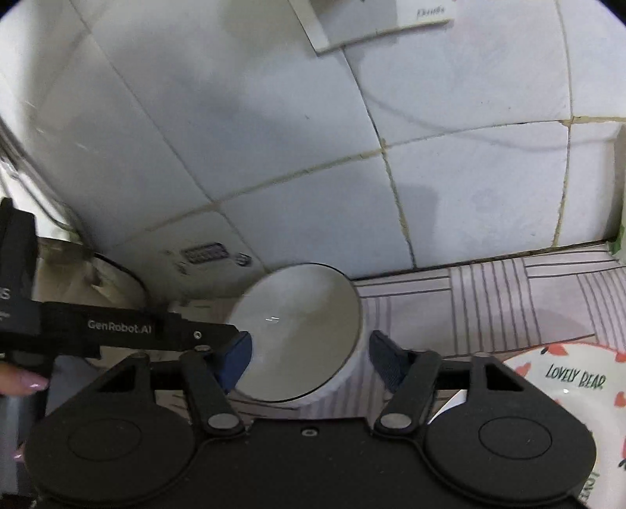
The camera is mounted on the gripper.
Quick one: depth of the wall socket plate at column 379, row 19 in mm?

About 113mm.

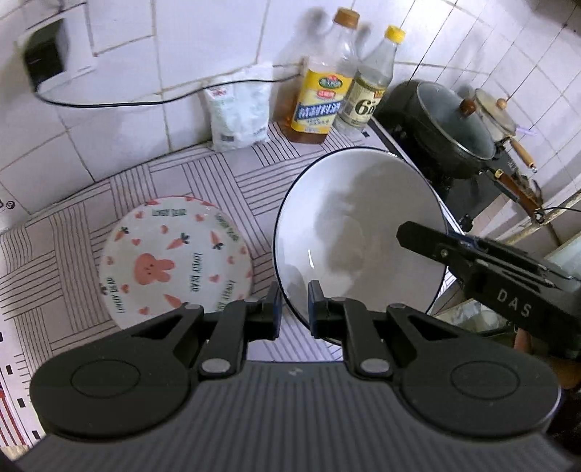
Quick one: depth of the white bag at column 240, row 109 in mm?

About 370mm.

